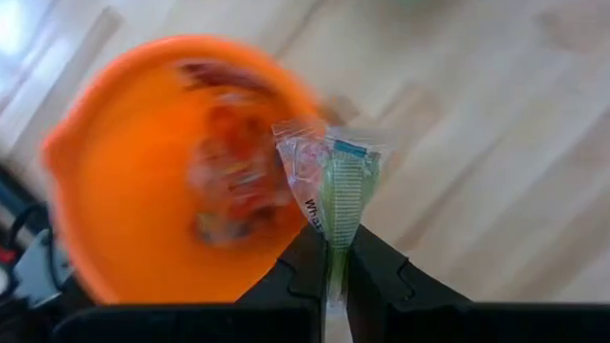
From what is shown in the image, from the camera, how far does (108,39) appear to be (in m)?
0.321

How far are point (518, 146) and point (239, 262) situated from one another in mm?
245

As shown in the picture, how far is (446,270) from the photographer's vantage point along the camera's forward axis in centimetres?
29.2

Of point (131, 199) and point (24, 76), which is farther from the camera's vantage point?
point (24, 76)

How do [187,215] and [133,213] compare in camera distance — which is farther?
[187,215]

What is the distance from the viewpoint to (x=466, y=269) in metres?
0.289

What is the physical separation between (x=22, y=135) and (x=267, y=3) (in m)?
0.289

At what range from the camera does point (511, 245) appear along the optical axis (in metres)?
0.282

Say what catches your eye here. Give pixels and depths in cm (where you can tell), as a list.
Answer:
- clear-wrapped green candy (343, 193)
- round orange plastic bucket (104, 193): 21.2 cm

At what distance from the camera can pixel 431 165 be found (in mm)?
287

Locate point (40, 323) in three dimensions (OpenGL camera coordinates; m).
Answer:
(-0.215, -0.124, -0.265)

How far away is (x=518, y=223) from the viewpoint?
11.01 inches

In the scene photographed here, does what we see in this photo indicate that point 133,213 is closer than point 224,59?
No

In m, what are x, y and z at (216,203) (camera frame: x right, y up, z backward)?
(-0.070, -0.025, -0.265)

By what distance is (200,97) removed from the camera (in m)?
0.233

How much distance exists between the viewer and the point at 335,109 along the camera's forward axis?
0.295 meters

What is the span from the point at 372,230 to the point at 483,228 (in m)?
0.094

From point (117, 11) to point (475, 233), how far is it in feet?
1.268
